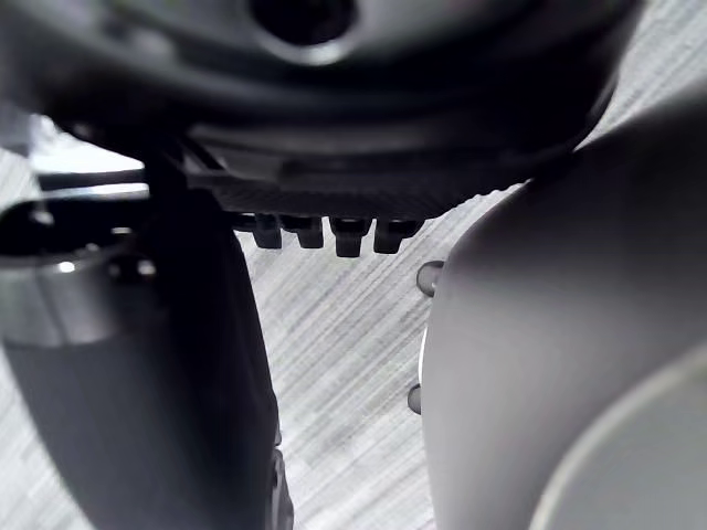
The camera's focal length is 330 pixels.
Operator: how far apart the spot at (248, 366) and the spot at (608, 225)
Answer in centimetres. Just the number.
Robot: 6.6
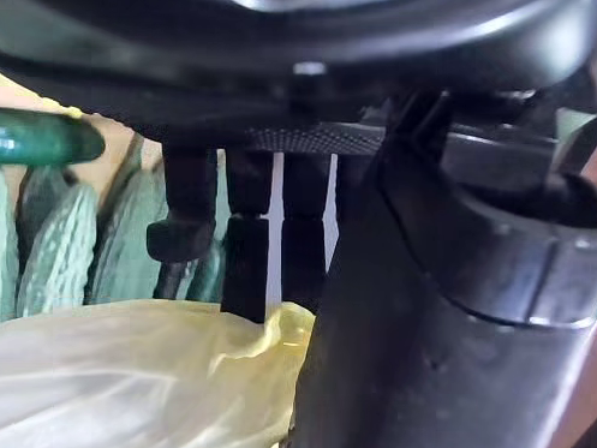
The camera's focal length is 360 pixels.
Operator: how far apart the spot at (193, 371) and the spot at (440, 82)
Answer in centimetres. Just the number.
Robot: 9.1
